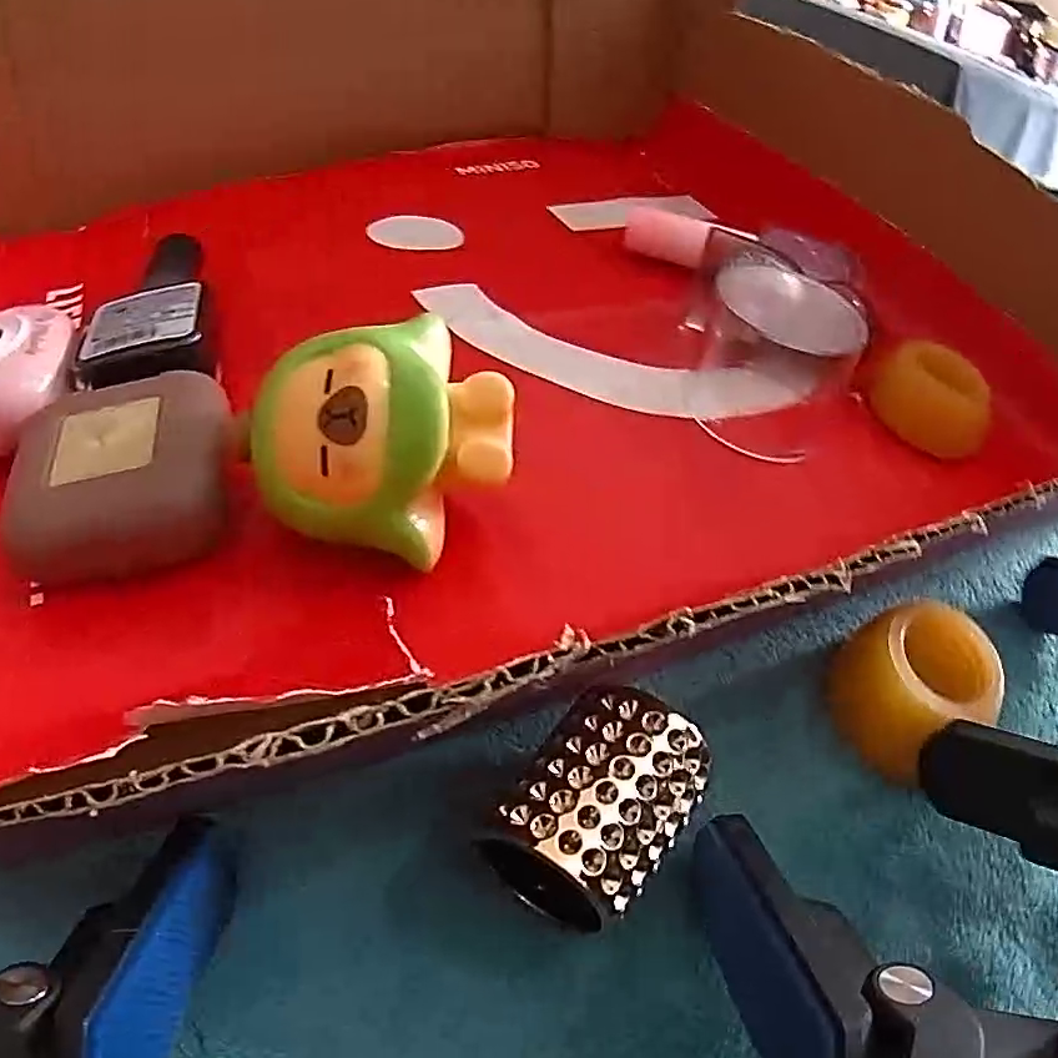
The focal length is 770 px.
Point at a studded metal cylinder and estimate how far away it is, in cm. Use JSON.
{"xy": [579, 835], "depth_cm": 10.1}
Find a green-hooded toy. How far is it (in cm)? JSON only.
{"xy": [364, 429], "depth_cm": 12.4}
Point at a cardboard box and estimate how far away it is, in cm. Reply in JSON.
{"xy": [60, 64], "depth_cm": 19.5}
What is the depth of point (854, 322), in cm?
15.6
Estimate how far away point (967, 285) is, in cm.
19.4
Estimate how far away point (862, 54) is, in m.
0.85
